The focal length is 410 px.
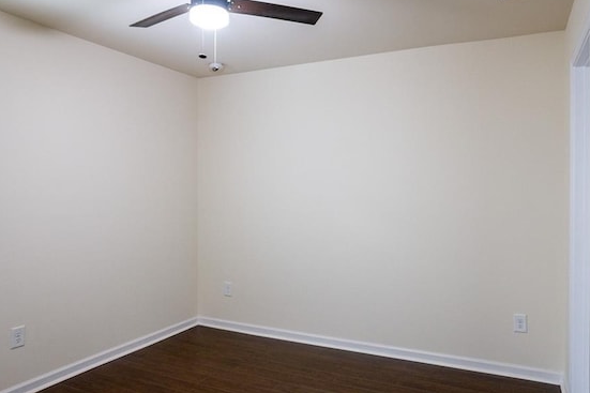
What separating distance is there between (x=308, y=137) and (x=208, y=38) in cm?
121

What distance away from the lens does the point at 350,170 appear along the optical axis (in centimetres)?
355

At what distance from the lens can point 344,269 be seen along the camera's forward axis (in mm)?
3596

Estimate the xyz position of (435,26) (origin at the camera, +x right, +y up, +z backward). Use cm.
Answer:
(97, 118, -279)

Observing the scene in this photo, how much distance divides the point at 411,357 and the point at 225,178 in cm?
237

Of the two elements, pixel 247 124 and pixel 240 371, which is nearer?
pixel 240 371

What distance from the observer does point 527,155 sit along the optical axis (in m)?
2.94

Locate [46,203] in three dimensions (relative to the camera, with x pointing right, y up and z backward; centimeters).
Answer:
(-175, -5, -295)

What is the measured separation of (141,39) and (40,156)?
1.12 meters

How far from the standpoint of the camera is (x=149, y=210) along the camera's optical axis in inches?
148

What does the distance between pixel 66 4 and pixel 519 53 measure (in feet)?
10.1

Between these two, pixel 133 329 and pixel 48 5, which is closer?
pixel 48 5

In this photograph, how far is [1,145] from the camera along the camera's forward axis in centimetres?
268

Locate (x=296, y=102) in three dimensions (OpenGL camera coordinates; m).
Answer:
(0.01, 0.87, -3.79)

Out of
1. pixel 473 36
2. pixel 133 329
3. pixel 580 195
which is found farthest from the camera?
pixel 133 329

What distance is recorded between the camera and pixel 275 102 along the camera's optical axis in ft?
12.7

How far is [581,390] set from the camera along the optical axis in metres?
2.31

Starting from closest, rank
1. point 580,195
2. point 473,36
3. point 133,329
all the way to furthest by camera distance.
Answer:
point 580,195 → point 473,36 → point 133,329

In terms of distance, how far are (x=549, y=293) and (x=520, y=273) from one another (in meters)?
0.23

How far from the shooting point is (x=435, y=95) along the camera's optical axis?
10.5ft

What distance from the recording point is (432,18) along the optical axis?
2.67 m

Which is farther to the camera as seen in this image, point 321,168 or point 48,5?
point 321,168

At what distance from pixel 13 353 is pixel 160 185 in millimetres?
1684
